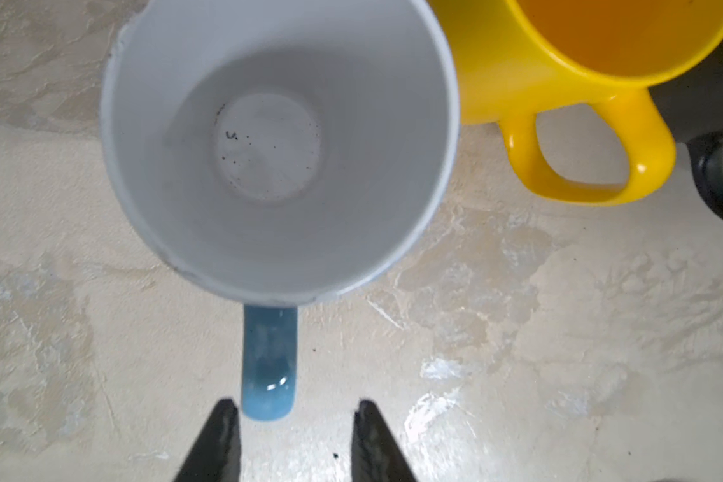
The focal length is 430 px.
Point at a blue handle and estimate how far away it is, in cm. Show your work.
Position in the image: (271, 324)
Endpoints: (243, 362), (296, 364)
Apparent size = √((296 − 243)² + (364 − 362)²) = 53 px
True size ≈ 1.4 cm
Distance = focal length × true size ÷ apparent size = 430 × 1.4 ÷ 53 = 11.4 cm
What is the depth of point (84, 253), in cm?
18.7
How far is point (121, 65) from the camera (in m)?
0.089
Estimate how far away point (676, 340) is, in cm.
22.3
